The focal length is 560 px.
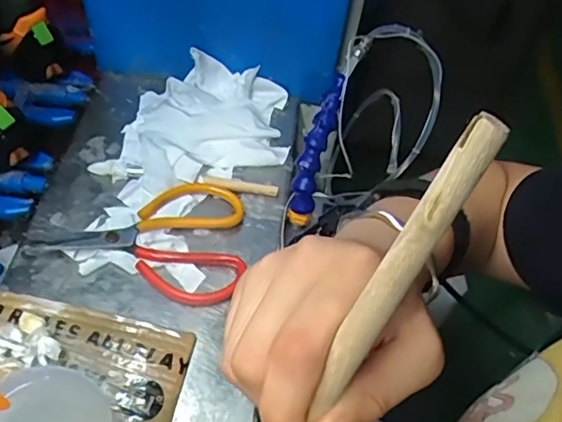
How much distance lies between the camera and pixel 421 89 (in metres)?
0.621

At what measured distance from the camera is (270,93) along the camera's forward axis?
68.4 cm

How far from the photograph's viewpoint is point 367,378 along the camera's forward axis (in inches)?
7.53

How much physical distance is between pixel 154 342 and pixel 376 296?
334 mm

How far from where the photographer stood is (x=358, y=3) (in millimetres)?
588

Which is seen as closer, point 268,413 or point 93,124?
point 268,413

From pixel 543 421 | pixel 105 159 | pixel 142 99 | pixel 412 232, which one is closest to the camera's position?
pixel 412 232

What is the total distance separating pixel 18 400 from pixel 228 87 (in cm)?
41.2

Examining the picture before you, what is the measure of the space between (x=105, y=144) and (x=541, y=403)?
0.496 meters

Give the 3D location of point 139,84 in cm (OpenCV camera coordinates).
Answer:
(-17.1, -15.2, 67.5)

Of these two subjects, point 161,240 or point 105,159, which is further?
point 105,159

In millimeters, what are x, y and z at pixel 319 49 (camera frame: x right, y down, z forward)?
(44, -185, 640)

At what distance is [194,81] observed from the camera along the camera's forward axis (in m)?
0.648

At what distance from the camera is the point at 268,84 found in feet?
2.221

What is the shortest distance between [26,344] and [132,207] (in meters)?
0.164

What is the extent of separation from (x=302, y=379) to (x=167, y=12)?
1.810 ft

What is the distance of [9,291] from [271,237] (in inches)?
9.54

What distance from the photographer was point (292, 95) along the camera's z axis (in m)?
0.689

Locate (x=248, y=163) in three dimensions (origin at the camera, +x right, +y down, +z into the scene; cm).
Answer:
(-3.5, -5.2, 60.3)

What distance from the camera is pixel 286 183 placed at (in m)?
0.608

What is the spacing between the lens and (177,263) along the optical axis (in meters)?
0.514

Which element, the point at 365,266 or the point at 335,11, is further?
the point at 335,11

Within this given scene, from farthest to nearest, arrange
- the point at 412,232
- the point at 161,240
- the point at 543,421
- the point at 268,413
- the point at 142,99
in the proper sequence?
the point at 142,99, the point at 161,240, the point at 543,421, the point at 268,413, the point at 412,232
